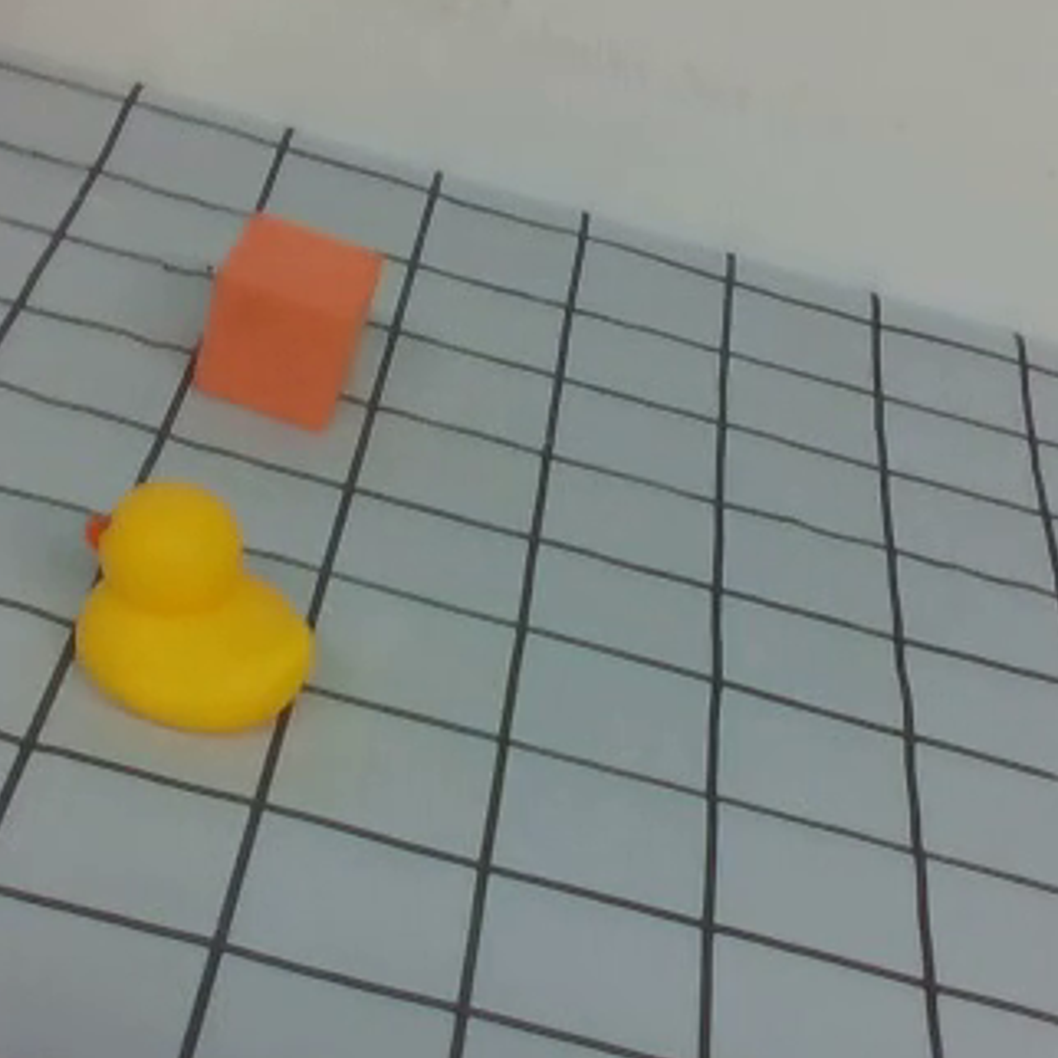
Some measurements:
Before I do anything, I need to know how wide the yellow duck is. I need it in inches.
Probably around 1.6 inches.
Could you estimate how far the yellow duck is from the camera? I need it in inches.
15.9 inches from the camera.
